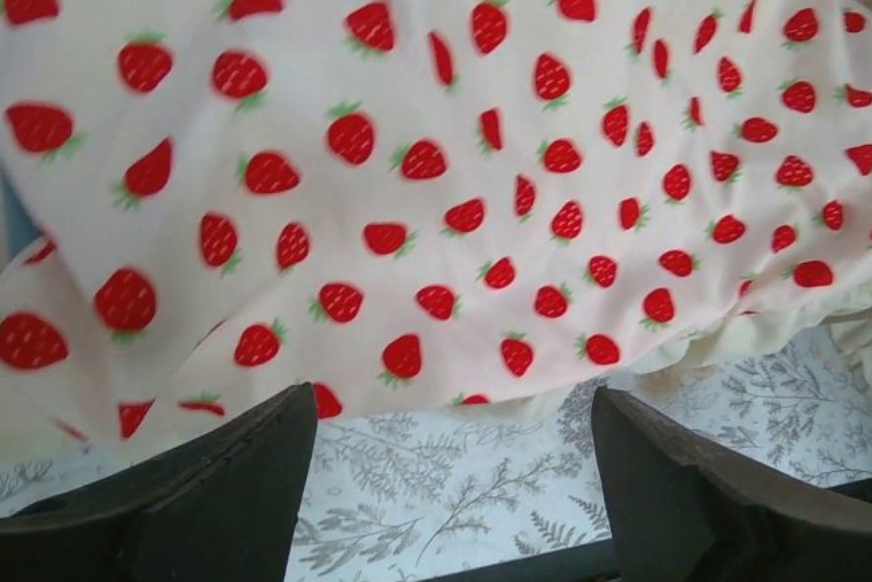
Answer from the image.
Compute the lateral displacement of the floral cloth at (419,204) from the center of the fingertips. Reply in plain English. Taken left-right from the claw, the floral cloth at (419,204) is located 14 millimetres left.
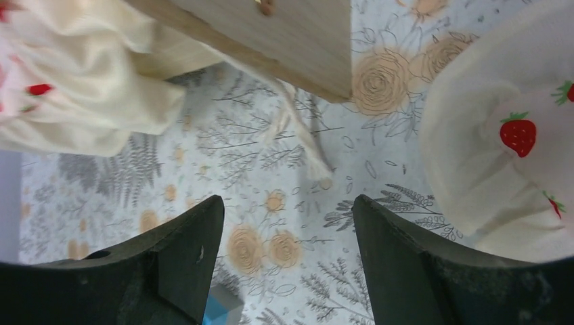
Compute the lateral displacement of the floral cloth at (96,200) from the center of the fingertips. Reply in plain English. Taken left-right from the claw, the floral cloth at (96,200) is located 271 millimetres left.
